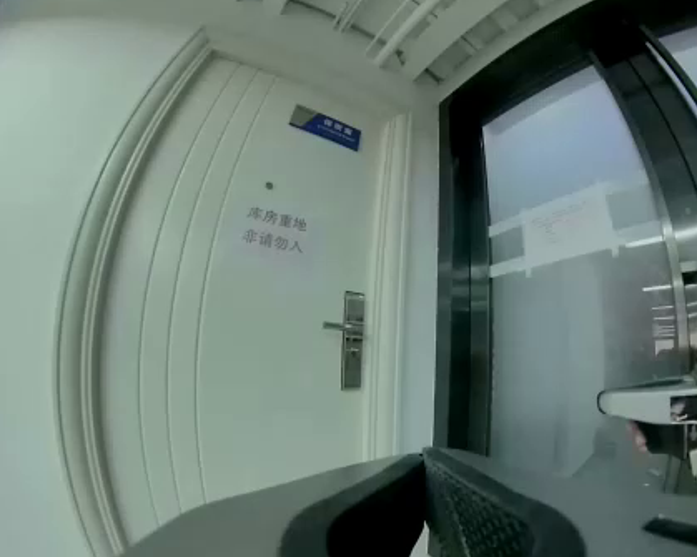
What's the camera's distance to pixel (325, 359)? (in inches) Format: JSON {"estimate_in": 31.0}
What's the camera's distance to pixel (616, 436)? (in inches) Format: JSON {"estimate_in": 13.4}
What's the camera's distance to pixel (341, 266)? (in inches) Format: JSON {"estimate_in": 35.8}
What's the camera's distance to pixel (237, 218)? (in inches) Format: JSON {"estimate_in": 31.4}
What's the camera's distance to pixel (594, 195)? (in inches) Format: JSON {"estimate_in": 24.1}
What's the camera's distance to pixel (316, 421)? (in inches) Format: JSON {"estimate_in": 28.0}
